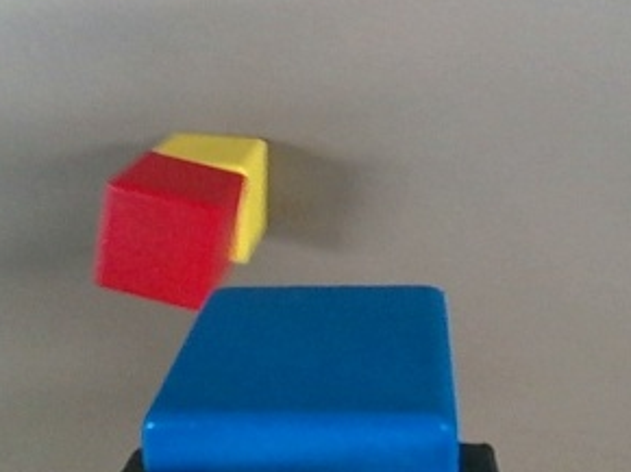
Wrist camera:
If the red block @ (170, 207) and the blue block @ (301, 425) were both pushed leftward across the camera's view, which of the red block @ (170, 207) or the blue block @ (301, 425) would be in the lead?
The red block.

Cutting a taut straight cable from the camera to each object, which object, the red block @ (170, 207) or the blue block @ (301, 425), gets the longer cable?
The red block.

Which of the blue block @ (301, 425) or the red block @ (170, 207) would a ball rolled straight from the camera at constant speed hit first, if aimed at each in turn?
The blue block.

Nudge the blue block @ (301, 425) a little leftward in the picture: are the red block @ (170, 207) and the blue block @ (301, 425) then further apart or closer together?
Closer together.

